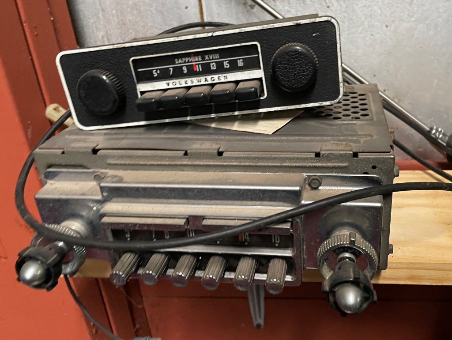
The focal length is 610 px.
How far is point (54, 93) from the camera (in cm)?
50.0
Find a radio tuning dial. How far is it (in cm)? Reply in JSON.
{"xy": [294, 67], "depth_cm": 37.2}
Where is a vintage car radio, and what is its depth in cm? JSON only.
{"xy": [225, 199], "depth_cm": 35.6}
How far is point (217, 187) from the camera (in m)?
0.35
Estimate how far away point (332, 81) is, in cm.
38.1
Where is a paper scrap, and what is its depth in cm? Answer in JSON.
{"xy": [252, 121], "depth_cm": 40.0}
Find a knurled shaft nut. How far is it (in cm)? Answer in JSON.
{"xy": [349, 243], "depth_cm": 33.5}
